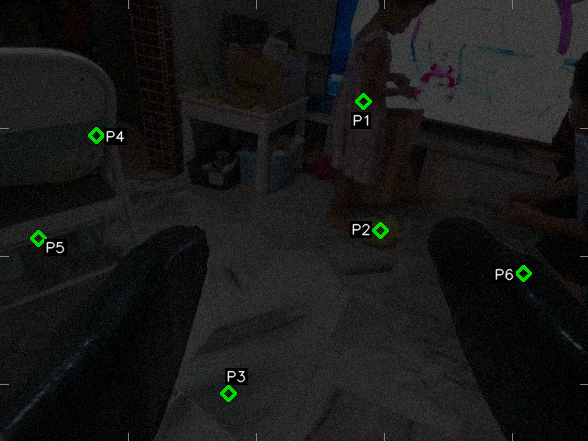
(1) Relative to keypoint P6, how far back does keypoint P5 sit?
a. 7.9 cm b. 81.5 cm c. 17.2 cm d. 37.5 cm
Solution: b.
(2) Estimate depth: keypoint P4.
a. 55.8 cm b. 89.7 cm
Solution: b.
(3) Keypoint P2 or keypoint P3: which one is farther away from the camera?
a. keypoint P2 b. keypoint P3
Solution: a.
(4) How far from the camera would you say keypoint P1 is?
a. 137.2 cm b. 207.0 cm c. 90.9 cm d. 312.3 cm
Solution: a.
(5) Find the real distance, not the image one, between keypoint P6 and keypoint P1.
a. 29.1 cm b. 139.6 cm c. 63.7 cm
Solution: b.
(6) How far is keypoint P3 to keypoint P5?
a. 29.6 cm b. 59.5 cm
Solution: b.
